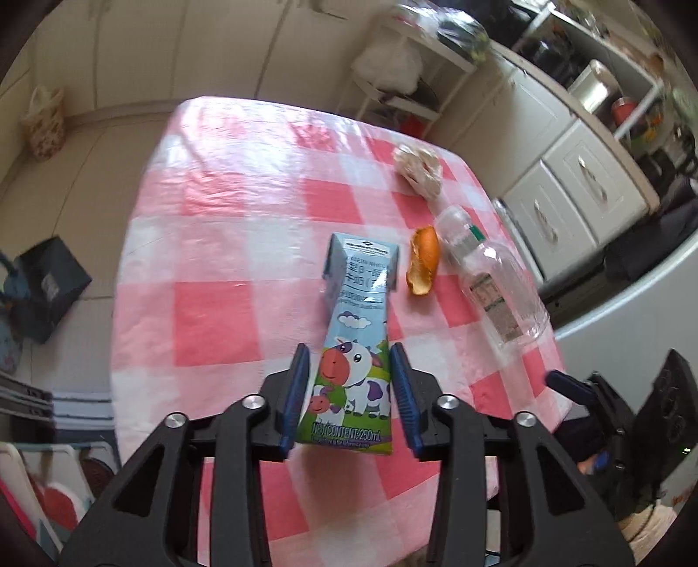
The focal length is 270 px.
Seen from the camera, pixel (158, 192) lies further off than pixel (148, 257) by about 2.4 cm.
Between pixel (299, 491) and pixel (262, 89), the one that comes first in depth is pixel (299, 491).
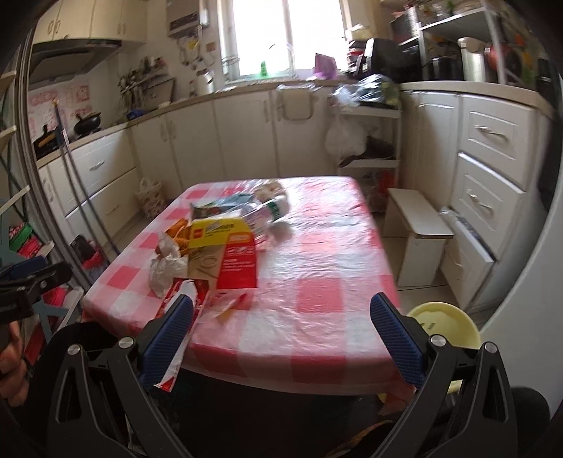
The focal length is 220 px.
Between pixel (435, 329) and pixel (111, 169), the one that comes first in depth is pixel (435, 329).
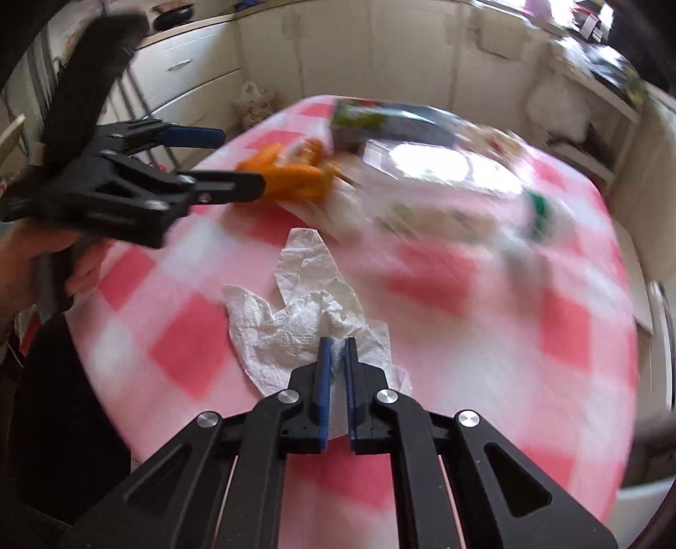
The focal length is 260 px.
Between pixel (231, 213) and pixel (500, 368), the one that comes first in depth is pixel (500, 368).
